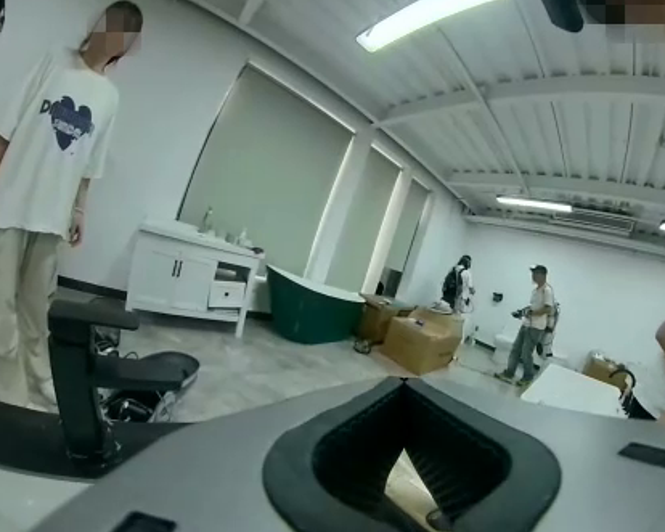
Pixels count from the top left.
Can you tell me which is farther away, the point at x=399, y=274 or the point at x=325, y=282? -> The point at x=399, y=274.
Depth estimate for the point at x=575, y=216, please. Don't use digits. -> Two hundred sixty-one centimetres.
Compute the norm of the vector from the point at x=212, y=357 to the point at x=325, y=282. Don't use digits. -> One hundred seventy-nine centimetres.
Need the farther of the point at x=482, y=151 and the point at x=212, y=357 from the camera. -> The point at x=482, y=151.
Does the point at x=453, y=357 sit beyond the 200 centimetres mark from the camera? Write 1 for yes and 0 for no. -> 1
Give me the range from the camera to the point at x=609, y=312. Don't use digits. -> Two hundred twenty-six centimetres.
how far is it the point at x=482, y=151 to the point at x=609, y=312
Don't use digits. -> Three hundred forty-six centimetres.
